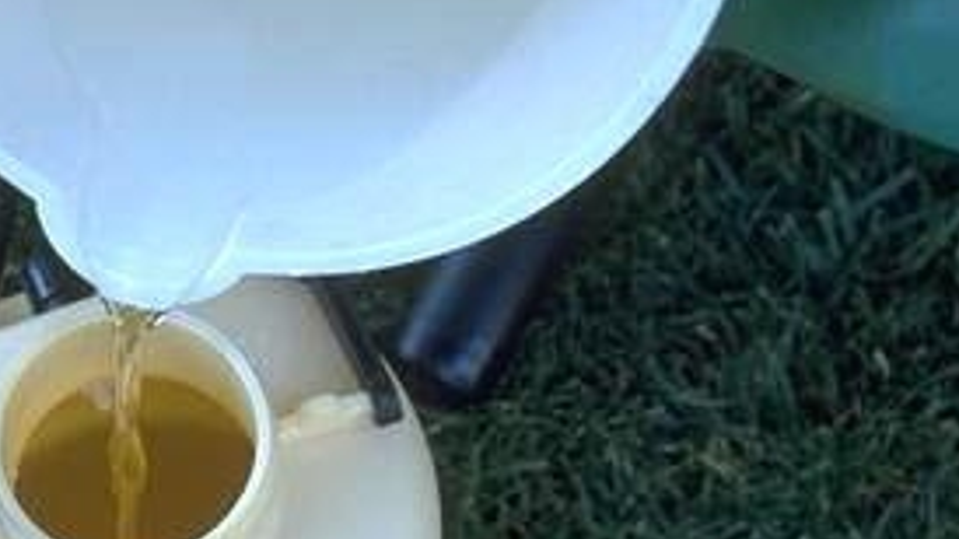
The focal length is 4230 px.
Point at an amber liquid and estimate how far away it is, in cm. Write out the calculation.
Pixel: (166, 470)
Edges: (15, 491), (253, 449)
Size in pixels = √((253 − 15)² + (491 − 449)²) = 242 px
True size ≈ 8.7 cm
Depth = focal length × true size / size in pixels = 4230 × 8.7 / 242 = 152.1 cm
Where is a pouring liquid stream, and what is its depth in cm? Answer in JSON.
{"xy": [127, 425], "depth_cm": 150.4}
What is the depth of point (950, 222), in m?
1.77
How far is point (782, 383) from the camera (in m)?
1.75
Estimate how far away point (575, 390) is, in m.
1.75
